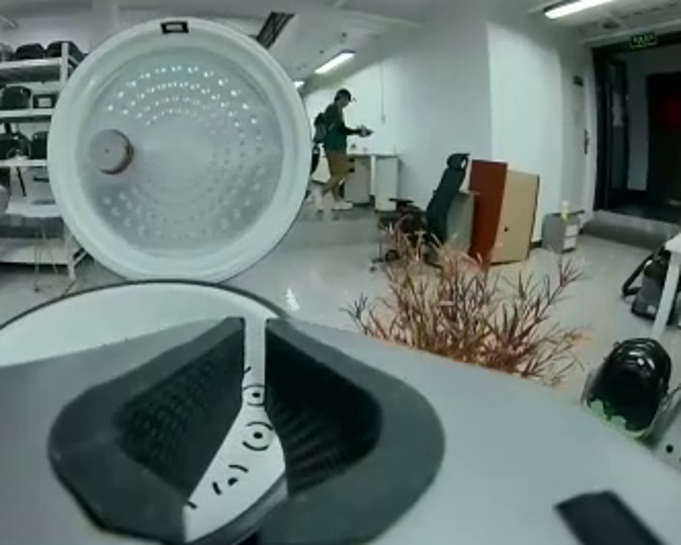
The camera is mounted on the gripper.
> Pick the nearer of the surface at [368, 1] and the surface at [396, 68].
the surface at [368, 1]
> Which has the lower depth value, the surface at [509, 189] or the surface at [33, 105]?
the surface at [33, 105]
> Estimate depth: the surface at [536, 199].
about 3.10 m
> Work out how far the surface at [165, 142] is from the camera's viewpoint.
about 0.25 m
